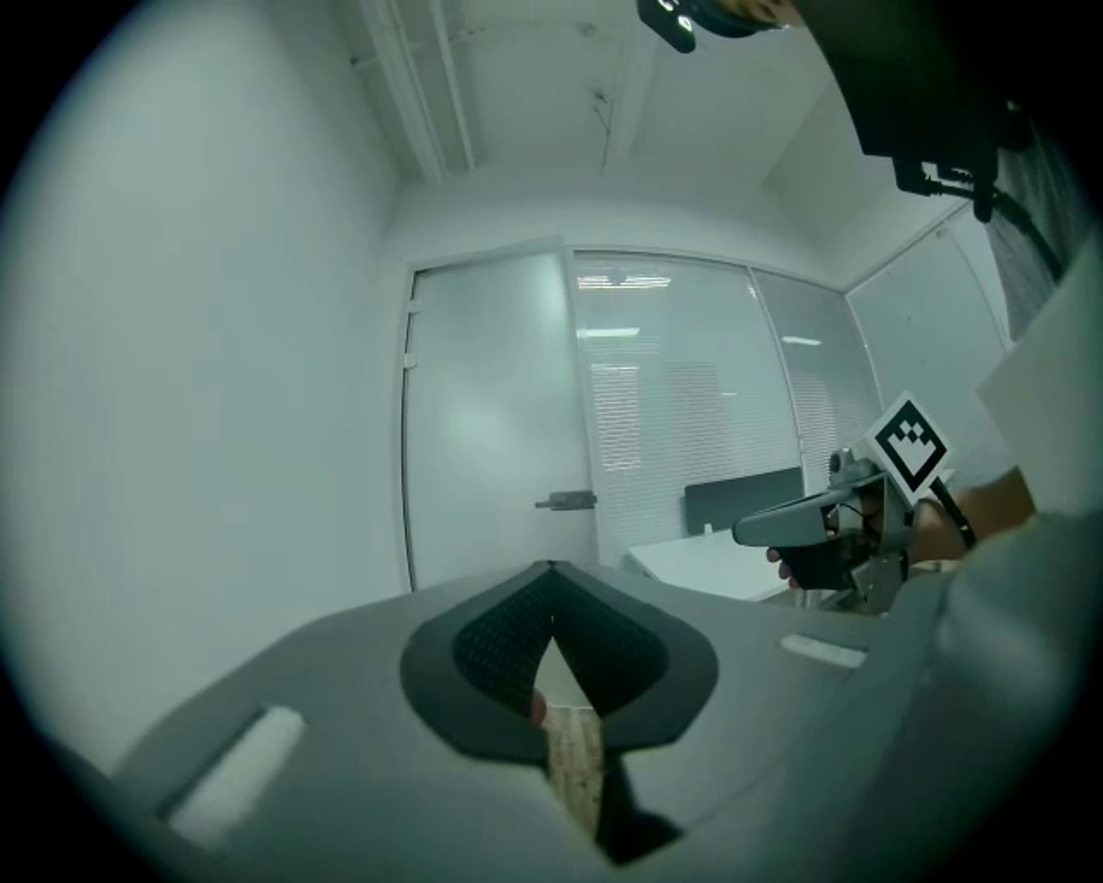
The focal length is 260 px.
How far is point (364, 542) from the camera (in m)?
1.041
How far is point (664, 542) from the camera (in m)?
1.057
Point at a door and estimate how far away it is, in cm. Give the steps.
Pixel: (492, 433)
Edges: (403, 427), (582, 409)
Apparent size = sqrt((582 - 403)^2 + (427 - 409)^2) = 180 px
Physical size: about 85.8 cm
Depth = focal length * physical size / apparent size = 260 * 85.8 / 180 = 123.9 cm
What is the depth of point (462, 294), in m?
1.244
